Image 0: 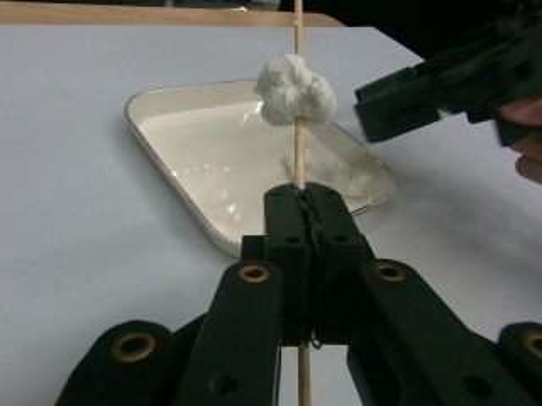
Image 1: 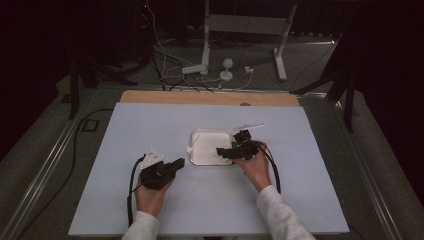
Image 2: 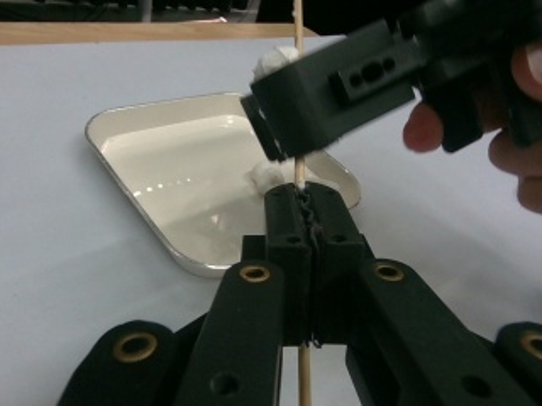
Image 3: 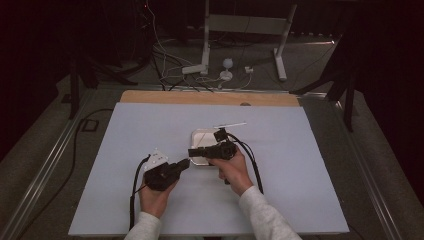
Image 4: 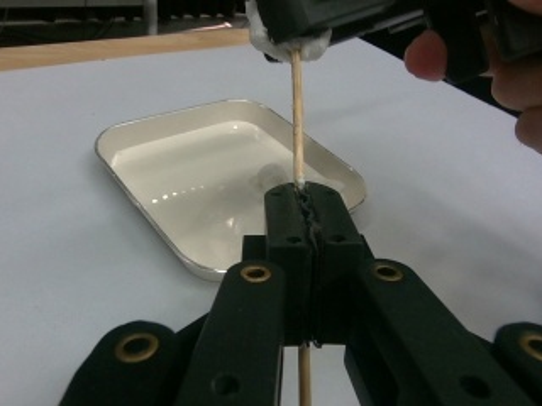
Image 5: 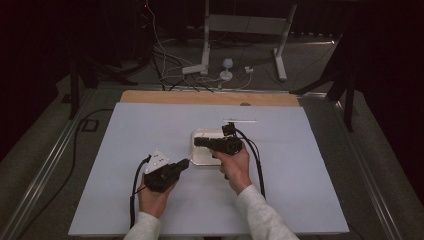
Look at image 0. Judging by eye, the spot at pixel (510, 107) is 20.4 centimetres from the camera.
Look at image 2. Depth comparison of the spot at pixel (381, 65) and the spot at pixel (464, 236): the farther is the spot at pixel (464, 236).
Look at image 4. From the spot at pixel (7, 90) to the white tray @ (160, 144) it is 14.2 centimetres.
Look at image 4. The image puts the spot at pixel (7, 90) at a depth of 29.7 centimetres.
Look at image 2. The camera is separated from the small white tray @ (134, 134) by 26.4 centimetres.
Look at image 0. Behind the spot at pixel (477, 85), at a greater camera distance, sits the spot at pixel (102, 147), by 5.7 centimetres.
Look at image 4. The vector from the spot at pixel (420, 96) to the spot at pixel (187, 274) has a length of 38.3 centimetres.
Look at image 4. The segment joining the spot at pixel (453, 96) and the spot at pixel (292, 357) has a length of 43.3 centimetres.
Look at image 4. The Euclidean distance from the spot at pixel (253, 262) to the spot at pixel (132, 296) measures 13.4 centimetres.
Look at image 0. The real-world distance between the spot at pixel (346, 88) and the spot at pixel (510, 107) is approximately 21.0 centimetres.
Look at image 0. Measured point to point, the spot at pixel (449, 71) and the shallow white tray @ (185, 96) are 17.8 centimetres apart.
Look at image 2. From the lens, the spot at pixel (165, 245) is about 20.4 centimetres away.
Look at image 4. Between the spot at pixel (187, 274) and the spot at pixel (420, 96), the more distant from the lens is the spot at pixel (420, 96).
